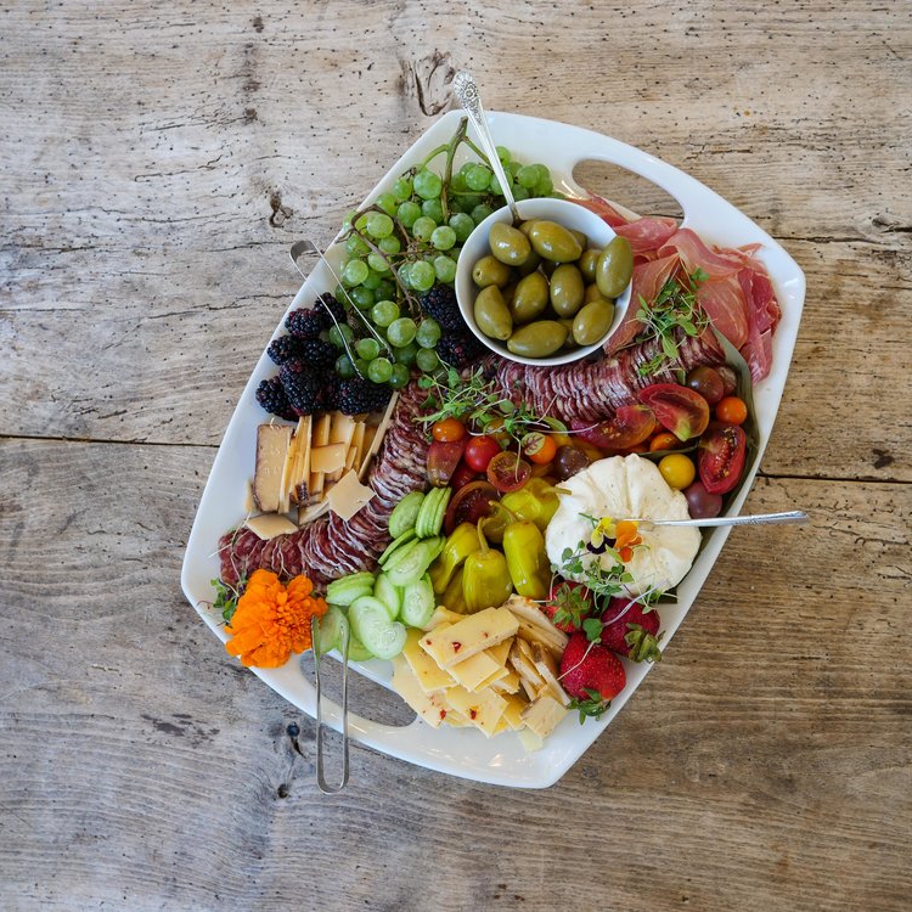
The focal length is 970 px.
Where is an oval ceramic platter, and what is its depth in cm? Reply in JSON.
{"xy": [246, 417], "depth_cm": 60.1}
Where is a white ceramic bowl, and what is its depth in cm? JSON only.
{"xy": [484, 249], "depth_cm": 58.1}
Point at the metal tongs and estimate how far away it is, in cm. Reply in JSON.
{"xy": [319, 704], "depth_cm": 58.7}
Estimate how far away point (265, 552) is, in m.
0.607
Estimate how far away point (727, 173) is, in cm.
67.6
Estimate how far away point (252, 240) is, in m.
0.685
